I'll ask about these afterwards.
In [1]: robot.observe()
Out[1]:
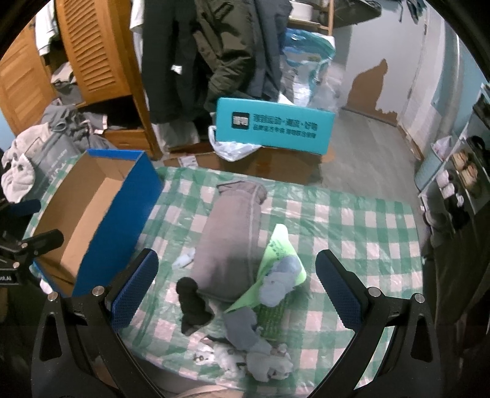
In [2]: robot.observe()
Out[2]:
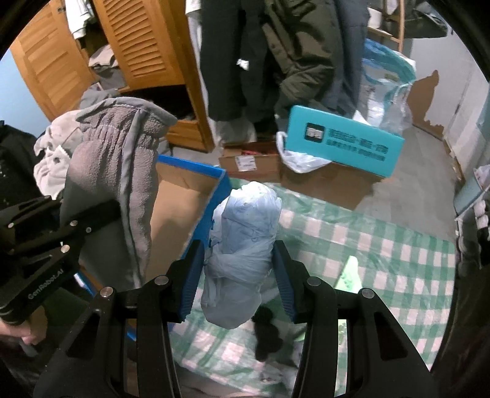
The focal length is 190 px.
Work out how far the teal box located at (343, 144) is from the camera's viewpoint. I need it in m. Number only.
0.44
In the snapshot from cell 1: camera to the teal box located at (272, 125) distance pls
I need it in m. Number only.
0.50
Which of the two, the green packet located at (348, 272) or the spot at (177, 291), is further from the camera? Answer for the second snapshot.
green packet located at (348, 272)
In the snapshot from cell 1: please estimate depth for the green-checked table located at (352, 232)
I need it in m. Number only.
0.32
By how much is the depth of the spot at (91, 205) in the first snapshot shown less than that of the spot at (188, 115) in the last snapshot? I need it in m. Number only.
0.65
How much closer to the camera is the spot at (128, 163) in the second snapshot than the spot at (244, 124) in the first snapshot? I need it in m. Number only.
0.39
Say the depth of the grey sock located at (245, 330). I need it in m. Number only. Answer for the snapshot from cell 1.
0.20
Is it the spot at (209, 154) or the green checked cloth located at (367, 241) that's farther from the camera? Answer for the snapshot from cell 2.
spot at (209, 154)
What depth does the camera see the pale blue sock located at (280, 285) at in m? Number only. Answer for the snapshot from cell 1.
0.23
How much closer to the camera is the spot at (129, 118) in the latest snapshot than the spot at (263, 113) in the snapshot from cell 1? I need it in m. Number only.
0.38
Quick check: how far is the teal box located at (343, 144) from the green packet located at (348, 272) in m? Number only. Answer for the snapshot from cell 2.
0.33
